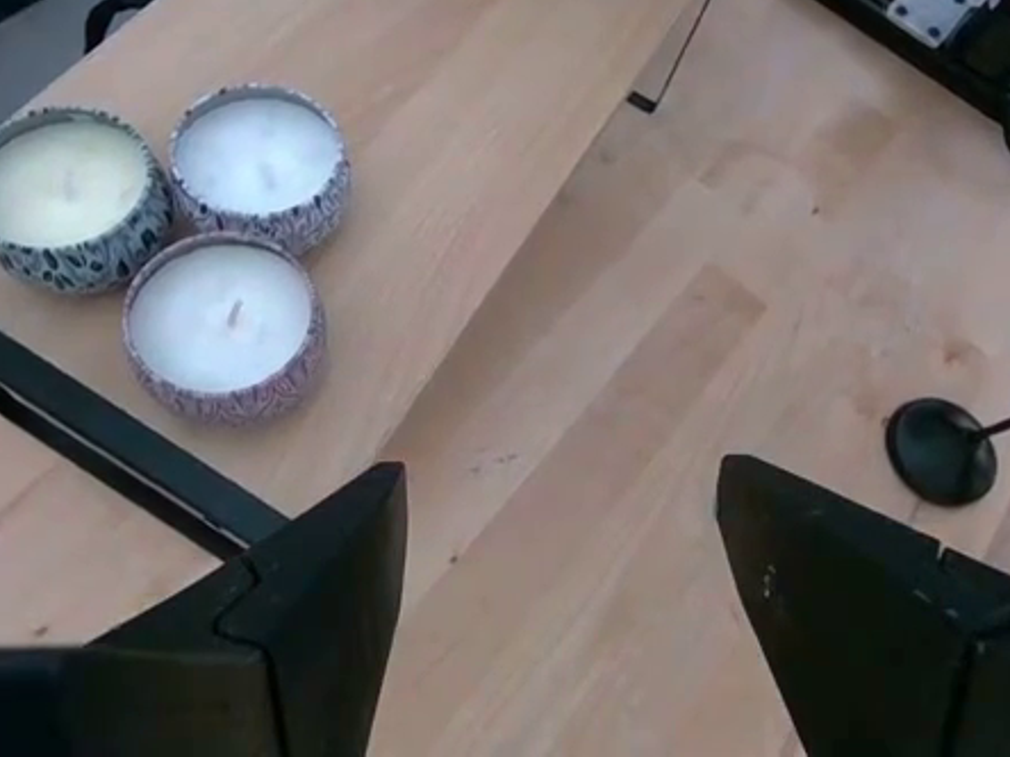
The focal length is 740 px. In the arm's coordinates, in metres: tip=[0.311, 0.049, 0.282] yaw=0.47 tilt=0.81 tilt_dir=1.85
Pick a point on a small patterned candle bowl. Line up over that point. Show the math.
Small patterned candle bowl: at (62, 178)
Where the gripper would land: (398, 638)
Error right in the image ≈ -0.134 m
Error up in the image ≈ 0.130 m
Image right, in the arm's axes = (cos(yaw), sin(yaw)) = (cos(0.47), sin(0.47)) = (0.892, 0.453)
Image up, in the arm's axes = (-sin(yaw), cos(yaw)) = (-0.453, 0.892)
Move = error right · image right + error up · image up = -0.134 · (0.892, 0.453) + 0.130 · (-0.453, 0.892) = (-0.178, 0.055) m
New position = tip + move = (0.311, 0.049) + (-0.178, 0.055) = (0.133, 0.104) m
Distance to move = √((-0.178)² + 0.055²) = 0.186 m
Lined up before moving (within 0.02 m)? 0.186 ≥ 0.02, so no
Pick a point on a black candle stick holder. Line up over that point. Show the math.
Black candle stick holder: at (936, 437)
Where the gripper would land: (398, 638)
Error right in the image ≈ 0.316 m
Error up in the image ≈ 0.117 m
Image right, in the arm's axes = (cos(yaw), sin(yaw)) = (cos(0.47), sin(0.47)) = (0.892, 0.453)
Image up, in the arm's axes = (-sin(yaw), cos(yaw)) = (-0.453, 0.892)
Move = error right · image right + error up · image up = 0.316 · (0.892, 0.453) + 0.117 · (-0.453, 0.892) = (0.229, 0.248) m
New position = tip + move = (0.311, 0.049) + (0.229, 0.248) = (0.540, 0.297) m
Distance to move = √(0.229² + 0.248²) = 0.338 m
Lined up before moving (within 0.02 m)? 0.338 ≥ 0.02, so no
